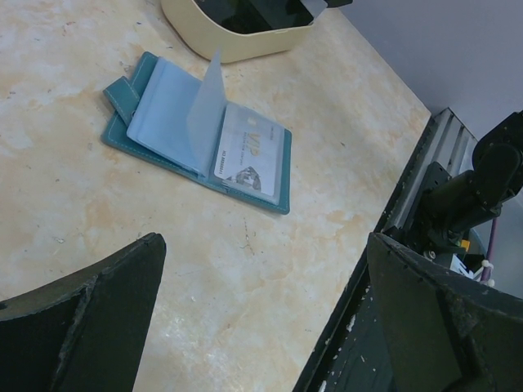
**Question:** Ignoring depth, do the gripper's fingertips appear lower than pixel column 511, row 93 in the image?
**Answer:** yes

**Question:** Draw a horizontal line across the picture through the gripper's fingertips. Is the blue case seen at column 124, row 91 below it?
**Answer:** no

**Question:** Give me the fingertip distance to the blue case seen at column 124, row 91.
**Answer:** 18.2 cm

